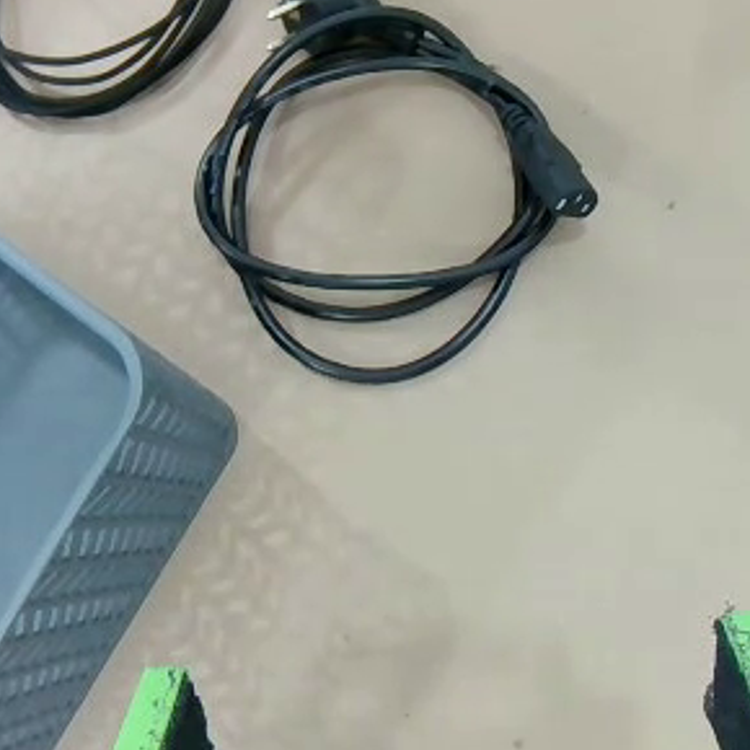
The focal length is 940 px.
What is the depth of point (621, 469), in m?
0.39
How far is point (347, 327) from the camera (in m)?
0.41
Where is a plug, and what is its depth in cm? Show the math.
Position in the image: (549, 169)
Opposite edges: (517, 119), (581, 216)
Span in pixels = √((581 − 517)² + (216 − 119)²) = 116 px
True span ≈ 4.9 cm
Depth = focal length × true span ÷ span in pixels = 940 × 4.9 ÷ 116 = 39.7 cm
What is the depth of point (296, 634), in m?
0.39
